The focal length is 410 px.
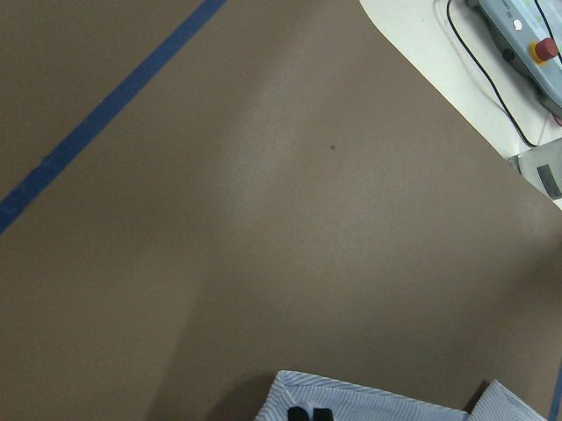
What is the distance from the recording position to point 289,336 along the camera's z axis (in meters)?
0.24

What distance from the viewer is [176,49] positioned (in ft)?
0.82

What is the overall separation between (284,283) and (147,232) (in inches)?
3.41

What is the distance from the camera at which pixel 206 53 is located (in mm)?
258

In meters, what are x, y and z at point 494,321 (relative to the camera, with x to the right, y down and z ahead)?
(0.169, 0.086, 0.323)

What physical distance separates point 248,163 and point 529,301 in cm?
27.0

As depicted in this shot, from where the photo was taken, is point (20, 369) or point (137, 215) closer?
point (20, 369)

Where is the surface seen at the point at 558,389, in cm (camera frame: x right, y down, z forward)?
(23.3, 14.9, 34.0)

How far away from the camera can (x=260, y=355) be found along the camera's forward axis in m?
0.23

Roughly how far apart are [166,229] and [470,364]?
0.24 meters

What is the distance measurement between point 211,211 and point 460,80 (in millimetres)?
434

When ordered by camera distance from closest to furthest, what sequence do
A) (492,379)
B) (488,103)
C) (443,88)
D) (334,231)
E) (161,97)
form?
(161,97) → (334,231) → (492,379) → (443,88) → (488,103)

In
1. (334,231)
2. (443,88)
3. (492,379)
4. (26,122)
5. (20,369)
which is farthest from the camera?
(443,88)

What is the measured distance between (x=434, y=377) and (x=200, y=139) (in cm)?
22.6

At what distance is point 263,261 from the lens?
9.71 inches

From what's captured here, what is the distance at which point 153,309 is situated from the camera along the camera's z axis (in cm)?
21.4

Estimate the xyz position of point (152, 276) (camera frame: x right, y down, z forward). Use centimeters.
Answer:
(-6.8, 3.4, 21.7)

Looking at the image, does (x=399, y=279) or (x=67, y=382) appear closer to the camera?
(x=67, y=382)

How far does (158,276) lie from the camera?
218 mm

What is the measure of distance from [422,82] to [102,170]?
0.26 m

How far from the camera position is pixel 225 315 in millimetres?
230

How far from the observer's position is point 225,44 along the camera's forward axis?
0.27m

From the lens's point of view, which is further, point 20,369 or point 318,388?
point 318,388
